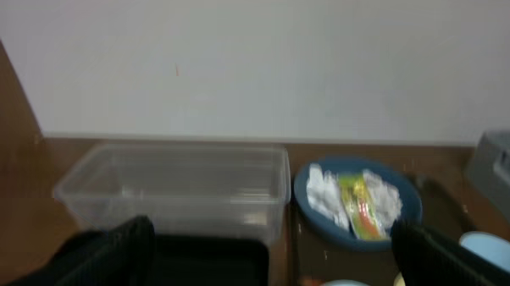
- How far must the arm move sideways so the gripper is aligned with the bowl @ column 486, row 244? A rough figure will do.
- Close to 26 cm right.
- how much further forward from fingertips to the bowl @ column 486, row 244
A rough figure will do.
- Something like 17 cm.
